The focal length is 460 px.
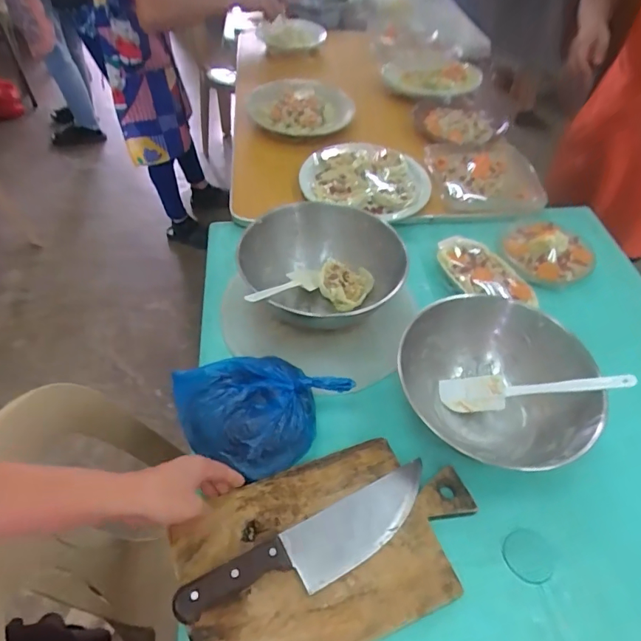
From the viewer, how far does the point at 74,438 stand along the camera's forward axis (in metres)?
0.639

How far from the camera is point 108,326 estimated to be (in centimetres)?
178.8

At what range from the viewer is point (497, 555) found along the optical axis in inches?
19.92

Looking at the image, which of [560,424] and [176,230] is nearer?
[560,424]

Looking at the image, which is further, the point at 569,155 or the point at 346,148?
the point at 569,155

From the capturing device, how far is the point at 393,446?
0.579 metres

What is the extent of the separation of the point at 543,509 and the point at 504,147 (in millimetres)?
810

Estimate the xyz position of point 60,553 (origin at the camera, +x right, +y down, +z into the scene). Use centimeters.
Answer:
(-34.4, 30.8, 60.2)

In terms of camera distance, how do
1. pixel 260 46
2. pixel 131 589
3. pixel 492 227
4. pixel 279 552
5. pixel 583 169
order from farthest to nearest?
1. pixel 260 46
2. pixel 583 169
3. pixel 492 227
4. pixel 131 589
5. pixel 279 552

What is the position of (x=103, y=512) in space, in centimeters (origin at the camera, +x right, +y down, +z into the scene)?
(-18.3, 16.2, 38.4)

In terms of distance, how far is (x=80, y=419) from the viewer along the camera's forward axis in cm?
64.2

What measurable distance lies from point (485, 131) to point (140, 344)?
1.303 metres

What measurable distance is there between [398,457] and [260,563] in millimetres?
208

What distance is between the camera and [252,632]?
0.441m

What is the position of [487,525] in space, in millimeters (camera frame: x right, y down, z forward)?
(192, 237, 527)

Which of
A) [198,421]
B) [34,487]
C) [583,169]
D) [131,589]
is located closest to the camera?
[34,487]

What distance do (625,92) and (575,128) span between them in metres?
0.216

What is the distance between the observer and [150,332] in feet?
5.896

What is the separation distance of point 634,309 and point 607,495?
0.363 metres

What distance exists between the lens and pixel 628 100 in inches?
44.38

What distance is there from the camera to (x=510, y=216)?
0.876 metres

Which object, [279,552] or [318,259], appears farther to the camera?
[318,259]

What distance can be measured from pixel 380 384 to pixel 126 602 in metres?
0.542
